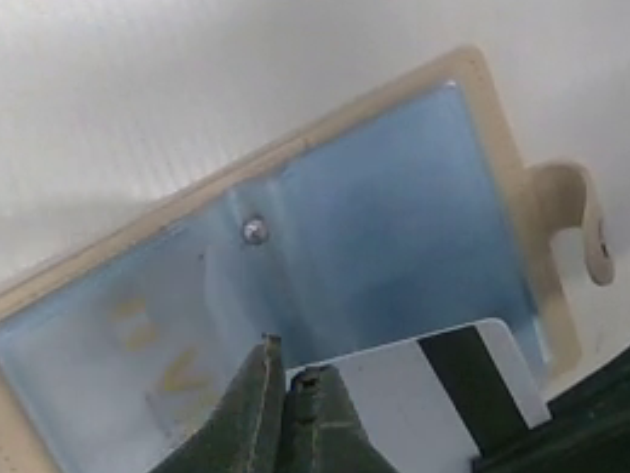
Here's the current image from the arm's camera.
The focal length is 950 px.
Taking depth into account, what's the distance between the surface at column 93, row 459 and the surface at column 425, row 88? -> Around 0.128 m
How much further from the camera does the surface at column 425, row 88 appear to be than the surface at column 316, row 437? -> Around 0.147 m
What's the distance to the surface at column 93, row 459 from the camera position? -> Around 0.229 m
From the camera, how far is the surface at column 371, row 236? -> Around 0.248 m
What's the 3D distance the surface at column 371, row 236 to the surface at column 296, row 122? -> Around 0.035 m
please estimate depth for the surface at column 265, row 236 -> Around 0.236 m
